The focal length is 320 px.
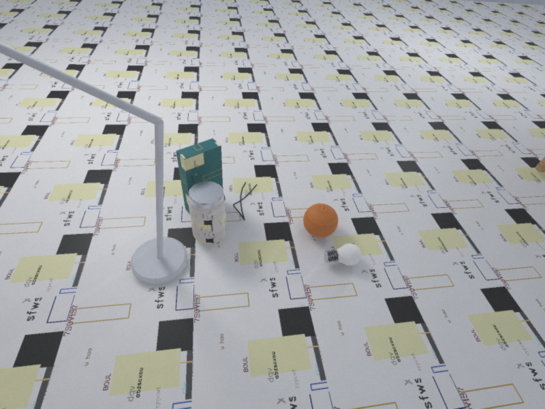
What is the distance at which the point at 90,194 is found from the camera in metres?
0.811

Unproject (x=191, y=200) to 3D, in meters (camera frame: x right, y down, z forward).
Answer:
(-0.162, -0.009, 0.647)

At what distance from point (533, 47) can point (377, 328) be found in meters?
2.235

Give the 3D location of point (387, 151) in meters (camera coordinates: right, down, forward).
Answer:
(0.373, -0.171, 1.049)

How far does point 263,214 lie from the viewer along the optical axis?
0.811m

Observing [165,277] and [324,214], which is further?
[324,214]

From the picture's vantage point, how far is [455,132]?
116.8 cm

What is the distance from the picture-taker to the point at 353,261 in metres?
0.694

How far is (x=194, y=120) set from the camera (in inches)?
42.66

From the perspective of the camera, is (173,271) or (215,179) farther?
(215,179)

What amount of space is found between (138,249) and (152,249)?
0.029 meters

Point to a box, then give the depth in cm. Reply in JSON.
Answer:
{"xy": [199, 165], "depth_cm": 69.7}

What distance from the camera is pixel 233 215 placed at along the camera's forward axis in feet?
2.625

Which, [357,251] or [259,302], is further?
[357,251]

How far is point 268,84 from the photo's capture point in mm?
1318

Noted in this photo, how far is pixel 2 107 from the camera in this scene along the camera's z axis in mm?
1049

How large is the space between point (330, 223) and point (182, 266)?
334 millimetres

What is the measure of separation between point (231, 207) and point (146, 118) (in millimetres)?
414

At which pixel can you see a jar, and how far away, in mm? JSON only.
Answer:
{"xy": [207, 212], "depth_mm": 653}

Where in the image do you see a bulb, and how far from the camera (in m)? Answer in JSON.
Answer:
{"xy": [344, 255], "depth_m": 0.695}
